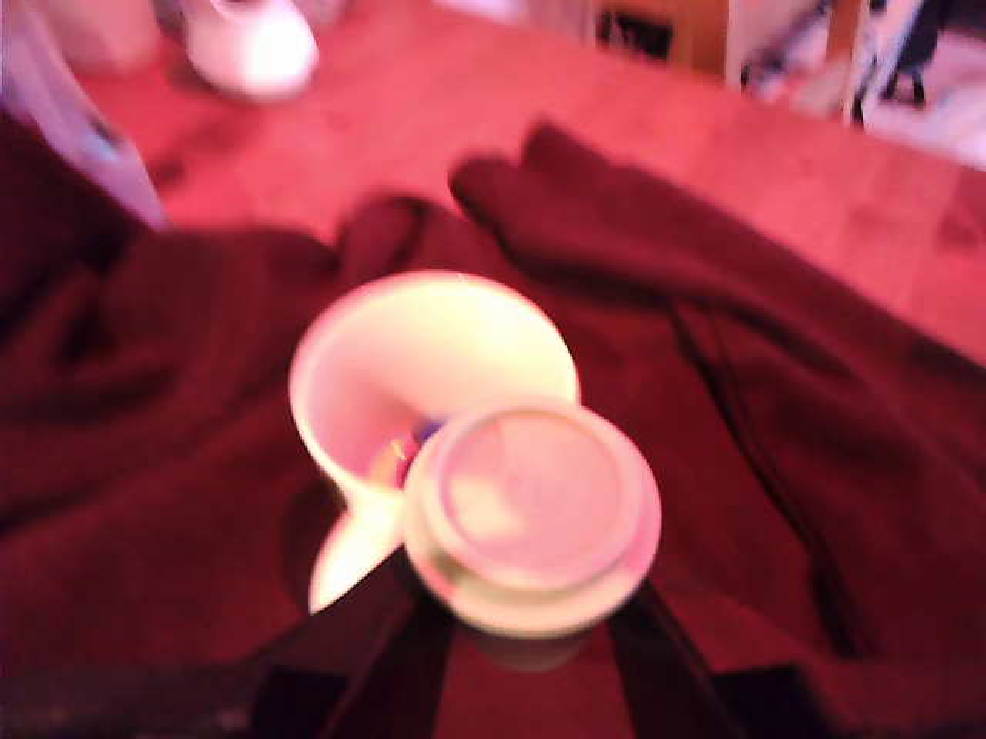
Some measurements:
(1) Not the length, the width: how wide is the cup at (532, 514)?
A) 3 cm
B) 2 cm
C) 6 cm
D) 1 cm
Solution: A)
